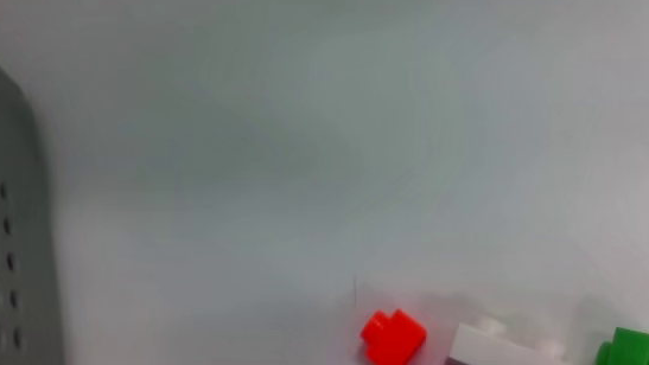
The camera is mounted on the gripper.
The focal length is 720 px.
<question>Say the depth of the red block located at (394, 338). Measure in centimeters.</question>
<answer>19.2 centimeters</answer>
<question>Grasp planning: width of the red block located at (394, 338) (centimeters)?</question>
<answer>1.4 centimeters</answer>
